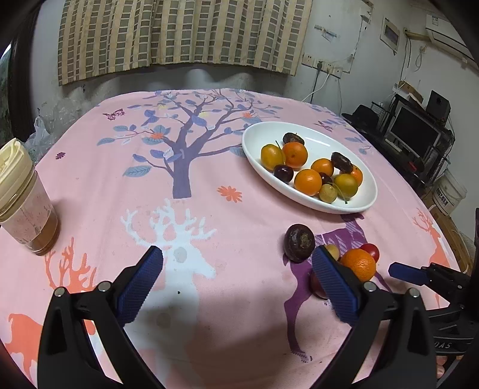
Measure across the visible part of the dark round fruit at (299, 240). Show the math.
True size ≈ 3.8 cm
Edges: (290, 260), (307, 226)
Size in the image = √((307 - 290)² + (260 - 226)²) = 38 px
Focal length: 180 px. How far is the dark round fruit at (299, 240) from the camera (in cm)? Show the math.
Distance from the camera = focal length · true size / size in the image = 180 · 3.8 / 38 = 18.0 cm
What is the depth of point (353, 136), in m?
0.475
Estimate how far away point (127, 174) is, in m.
0.232
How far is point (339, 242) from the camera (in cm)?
19.9
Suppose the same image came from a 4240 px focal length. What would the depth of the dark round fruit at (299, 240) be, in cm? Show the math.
Distance from the camera = focal length · true size / size in the image = 4240 · 3.8 / 38 = 424.0 cm
